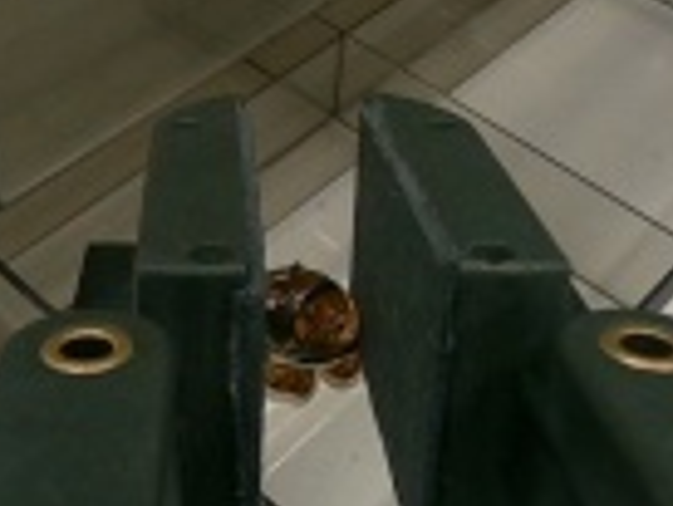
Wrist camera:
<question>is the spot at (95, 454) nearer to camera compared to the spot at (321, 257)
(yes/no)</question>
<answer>yes</answer>
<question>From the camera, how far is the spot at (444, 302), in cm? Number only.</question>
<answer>6.5</answer>
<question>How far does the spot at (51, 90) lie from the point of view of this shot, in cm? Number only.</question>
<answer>11.7</answer>
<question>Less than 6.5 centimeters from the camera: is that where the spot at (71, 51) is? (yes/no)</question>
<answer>no</answer>
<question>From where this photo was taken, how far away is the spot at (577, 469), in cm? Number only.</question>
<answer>5.8</answer>
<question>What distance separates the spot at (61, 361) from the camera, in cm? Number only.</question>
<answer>5.8</answer>
